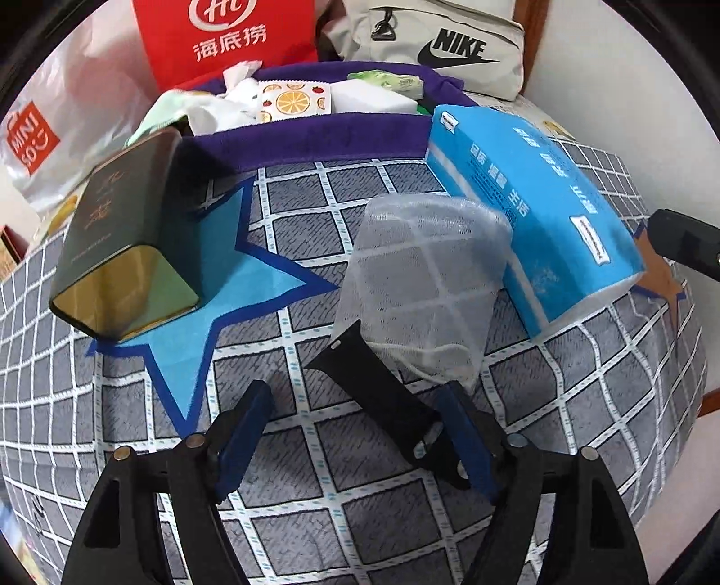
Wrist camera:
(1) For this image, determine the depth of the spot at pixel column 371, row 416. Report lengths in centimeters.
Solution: Around 11.2cm.
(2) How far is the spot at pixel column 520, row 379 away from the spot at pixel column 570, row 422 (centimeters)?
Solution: My estimate is 4.7cm.
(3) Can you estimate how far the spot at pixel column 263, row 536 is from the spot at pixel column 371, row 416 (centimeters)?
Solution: Estimated: 7.7cm.
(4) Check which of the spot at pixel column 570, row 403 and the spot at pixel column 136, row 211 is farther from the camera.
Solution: The spot at pixel column 570, row 403 is further away.
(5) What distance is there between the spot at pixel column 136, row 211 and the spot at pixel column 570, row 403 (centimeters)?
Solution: I'd say 24.0cm.
